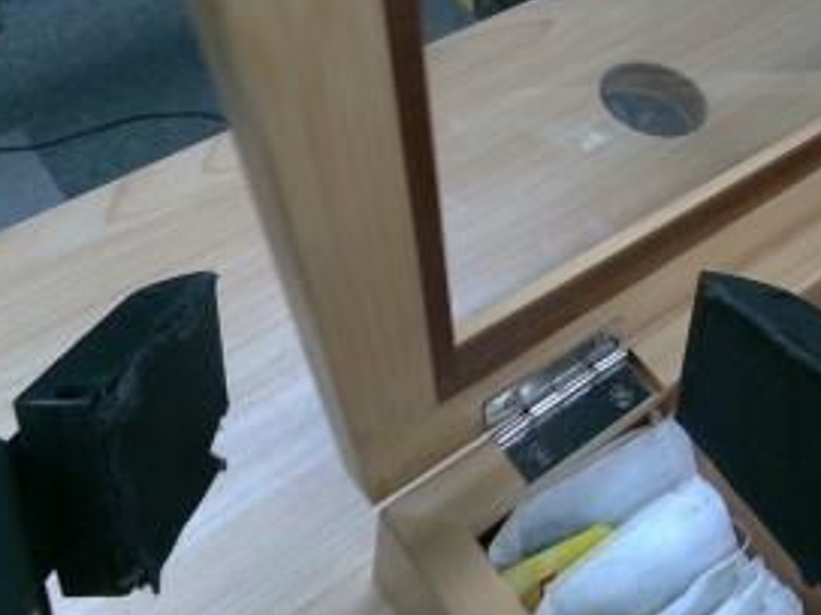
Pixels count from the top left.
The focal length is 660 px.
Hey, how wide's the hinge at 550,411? Roughly 1.8 centimeters.
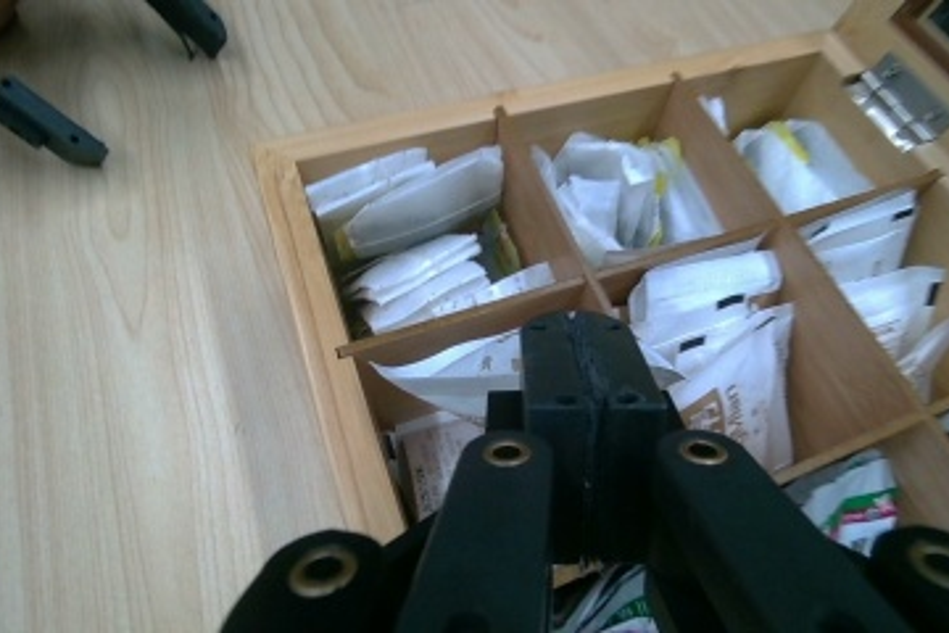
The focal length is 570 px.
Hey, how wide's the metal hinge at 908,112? Roughly 2.0 centimeters.
